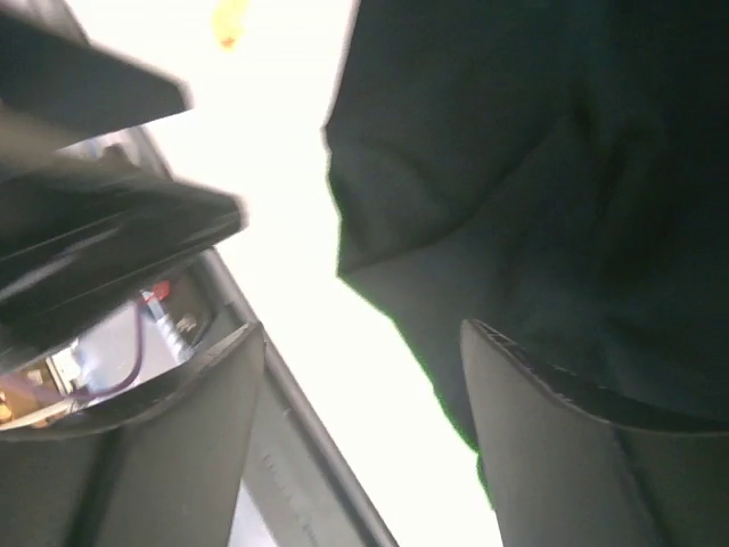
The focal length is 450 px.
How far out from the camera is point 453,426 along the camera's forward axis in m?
0.234

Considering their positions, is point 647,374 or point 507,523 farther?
point 647,374

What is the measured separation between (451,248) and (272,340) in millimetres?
172

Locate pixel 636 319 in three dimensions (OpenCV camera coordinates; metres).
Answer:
(0.097, 0.014, 0.159)

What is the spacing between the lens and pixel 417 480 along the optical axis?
0.863ft

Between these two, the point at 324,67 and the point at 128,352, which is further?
the point at 128,352

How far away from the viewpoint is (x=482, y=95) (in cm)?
17.6

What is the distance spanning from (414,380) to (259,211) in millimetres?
150

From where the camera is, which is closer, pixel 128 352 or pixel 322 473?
pixel 322 473

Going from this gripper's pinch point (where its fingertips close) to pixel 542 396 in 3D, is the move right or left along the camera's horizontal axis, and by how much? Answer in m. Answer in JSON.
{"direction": "right", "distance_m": 0.035}

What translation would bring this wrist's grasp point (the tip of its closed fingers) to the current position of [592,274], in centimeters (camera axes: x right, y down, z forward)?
(8.6, -2.0, 1.5)

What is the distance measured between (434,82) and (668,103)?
0.088m

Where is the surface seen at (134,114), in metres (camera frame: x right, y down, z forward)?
(-0.105, -0.075, 0.200)

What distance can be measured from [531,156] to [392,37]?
0.084 metres

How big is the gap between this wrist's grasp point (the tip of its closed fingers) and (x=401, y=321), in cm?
9.1

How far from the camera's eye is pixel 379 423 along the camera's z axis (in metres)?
0.272

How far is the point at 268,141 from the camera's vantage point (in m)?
0.274

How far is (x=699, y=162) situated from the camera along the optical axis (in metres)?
0.134

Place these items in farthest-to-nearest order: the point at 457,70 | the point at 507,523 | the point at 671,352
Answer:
the point at 457,70 > the point at 671,352 > the point at 507,523

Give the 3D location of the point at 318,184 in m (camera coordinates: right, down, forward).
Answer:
(-0.027, -0.055, 0.254)

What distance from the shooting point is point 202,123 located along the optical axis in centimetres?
31.6

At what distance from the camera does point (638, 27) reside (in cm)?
13.7

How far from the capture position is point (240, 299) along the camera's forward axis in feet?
1.117

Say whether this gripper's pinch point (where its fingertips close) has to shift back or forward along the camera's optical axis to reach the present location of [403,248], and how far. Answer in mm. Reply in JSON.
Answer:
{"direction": "forward", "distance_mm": 75}

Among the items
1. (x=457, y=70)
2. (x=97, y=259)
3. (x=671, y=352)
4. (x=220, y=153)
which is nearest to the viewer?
(x=97, y=259)

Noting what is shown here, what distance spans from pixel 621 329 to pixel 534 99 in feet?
0.297

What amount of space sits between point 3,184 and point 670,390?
21.1 cm
